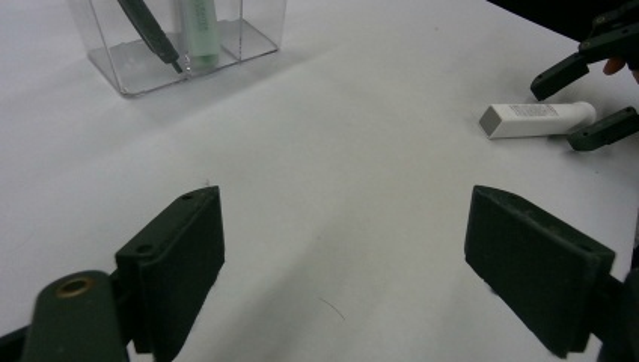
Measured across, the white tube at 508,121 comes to 0.023 metres.
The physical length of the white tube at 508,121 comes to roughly 0.093 metres.
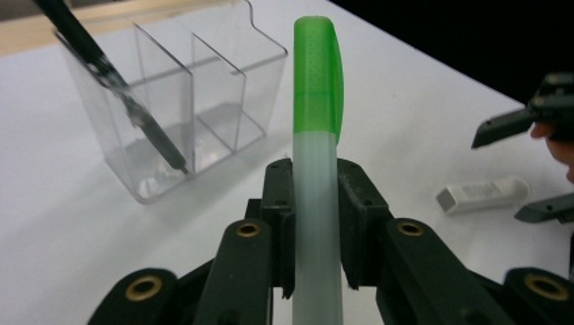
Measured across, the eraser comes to 0.023 metres.
